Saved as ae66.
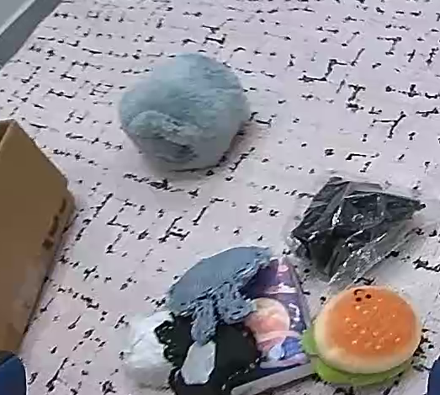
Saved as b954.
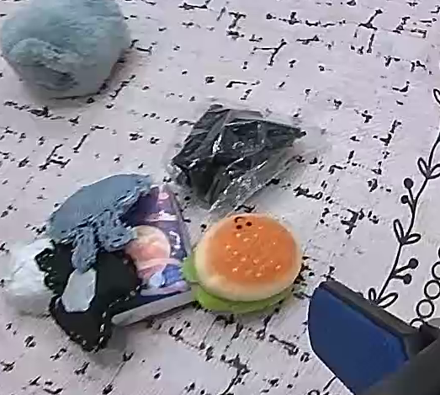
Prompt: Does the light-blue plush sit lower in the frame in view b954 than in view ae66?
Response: no

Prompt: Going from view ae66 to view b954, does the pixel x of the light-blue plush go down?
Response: yes

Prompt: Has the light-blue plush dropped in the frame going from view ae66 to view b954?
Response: no

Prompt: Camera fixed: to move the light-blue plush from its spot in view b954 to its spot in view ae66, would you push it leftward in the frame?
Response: no

